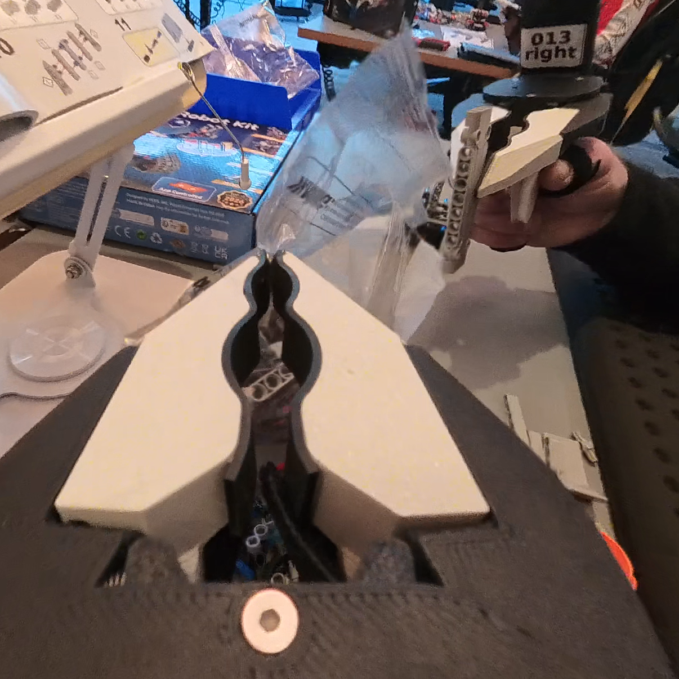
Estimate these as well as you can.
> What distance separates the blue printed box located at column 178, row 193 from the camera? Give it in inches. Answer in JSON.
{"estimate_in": 14.6}
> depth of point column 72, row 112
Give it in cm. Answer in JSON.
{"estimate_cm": 17.0}
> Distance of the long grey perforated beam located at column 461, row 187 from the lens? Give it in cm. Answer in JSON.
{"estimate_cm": 23.9}
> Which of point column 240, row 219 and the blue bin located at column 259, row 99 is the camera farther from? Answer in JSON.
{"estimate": "blue bin located at column 259, row 99"}
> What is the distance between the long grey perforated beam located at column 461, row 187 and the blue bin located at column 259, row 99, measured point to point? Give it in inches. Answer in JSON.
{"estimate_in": 14.9}
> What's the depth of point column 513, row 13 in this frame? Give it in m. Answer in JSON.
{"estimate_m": 1.856}
